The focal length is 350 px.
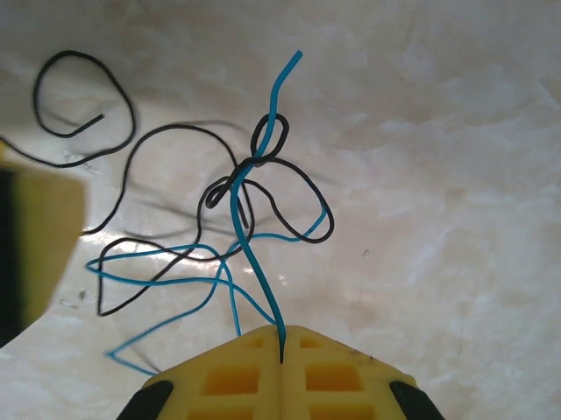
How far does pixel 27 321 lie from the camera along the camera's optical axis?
0.246ft

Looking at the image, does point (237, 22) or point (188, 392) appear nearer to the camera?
point (188, 392)

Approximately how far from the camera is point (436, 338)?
0.22m

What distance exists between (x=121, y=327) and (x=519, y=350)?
259 millimetres

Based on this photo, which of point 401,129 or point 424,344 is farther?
point 424,344

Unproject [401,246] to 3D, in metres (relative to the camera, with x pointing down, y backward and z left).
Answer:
(0.018, -0.195, -0.069)

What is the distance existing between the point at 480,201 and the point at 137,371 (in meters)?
0.22

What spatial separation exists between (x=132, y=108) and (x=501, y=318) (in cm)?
25.0

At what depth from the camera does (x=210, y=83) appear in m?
0.15

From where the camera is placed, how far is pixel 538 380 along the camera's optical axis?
0.815 ft

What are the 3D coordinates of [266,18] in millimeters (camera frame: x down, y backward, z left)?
(-84, -148, 6)

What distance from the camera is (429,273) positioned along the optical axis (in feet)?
0.67

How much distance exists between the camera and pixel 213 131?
0.16 metres

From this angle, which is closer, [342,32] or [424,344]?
[342,32]

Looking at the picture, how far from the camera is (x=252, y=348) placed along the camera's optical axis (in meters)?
0.08

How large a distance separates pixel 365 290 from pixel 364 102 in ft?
0.34

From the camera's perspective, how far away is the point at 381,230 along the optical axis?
0.19m

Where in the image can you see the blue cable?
[250, 253]
